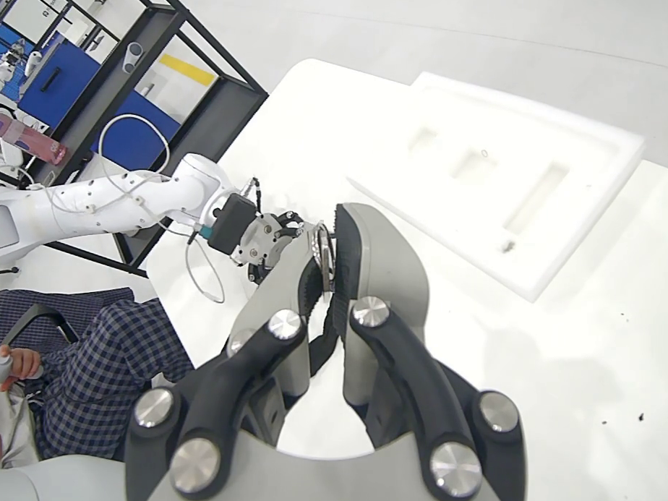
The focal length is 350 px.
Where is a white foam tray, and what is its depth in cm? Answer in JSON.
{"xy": [509, 180], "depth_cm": 40.6}
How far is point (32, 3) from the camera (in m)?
3.831
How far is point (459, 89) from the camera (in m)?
0.476
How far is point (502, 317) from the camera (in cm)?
38.2
